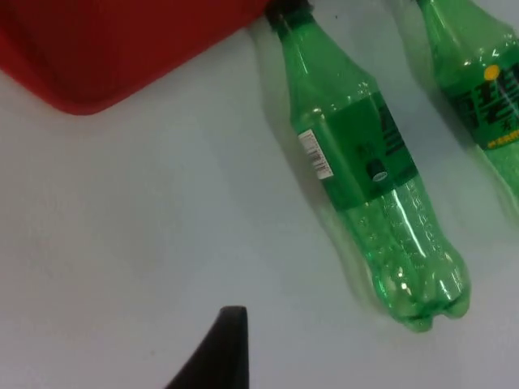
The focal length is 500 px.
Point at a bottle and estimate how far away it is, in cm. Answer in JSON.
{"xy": [341, 119], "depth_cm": 30.7}
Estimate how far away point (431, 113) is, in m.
0.397
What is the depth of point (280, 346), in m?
0.342
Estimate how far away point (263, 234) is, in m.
0.344
